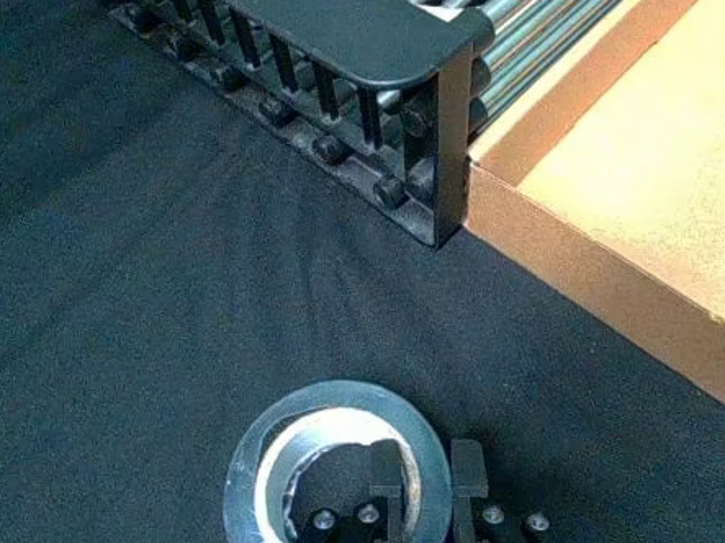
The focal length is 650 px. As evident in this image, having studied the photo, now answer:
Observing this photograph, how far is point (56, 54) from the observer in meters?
0.310

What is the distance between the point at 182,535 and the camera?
18.9cm

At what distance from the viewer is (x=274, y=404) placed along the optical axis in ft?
0.626

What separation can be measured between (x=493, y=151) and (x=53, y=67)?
21.9 centimetres

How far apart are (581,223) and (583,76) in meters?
0.054

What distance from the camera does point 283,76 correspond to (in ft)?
0.796

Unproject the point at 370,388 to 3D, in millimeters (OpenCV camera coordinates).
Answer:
(3, 34, 190)

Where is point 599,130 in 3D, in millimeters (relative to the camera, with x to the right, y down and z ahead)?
(94, -56, 249)

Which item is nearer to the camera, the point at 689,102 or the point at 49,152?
the point at 689,102

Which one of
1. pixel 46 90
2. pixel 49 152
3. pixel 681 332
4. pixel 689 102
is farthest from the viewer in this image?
pixel 46 90

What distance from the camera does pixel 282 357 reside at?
215mm

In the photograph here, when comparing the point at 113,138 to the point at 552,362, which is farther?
the point at 113,138

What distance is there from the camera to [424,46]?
15.8 cm

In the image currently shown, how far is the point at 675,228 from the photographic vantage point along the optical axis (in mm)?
222

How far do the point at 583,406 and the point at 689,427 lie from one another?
0.031 m

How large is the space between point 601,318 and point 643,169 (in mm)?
68

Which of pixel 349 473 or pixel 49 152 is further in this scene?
pixel 49 152

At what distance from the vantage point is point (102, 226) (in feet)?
0.826

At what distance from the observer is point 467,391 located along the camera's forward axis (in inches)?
7.92

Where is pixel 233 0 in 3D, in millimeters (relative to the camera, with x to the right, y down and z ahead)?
(-35, -74, 176)

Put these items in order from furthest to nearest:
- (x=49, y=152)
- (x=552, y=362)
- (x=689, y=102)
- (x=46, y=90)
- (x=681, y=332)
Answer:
1. (x=46, y=90)
2. (x=49, y=152)
3. (x=689, y=102)
4. (x=552, y=362)
5. (x=681, y=332)

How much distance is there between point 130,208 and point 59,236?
28mm

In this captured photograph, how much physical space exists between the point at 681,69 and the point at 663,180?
0.062m
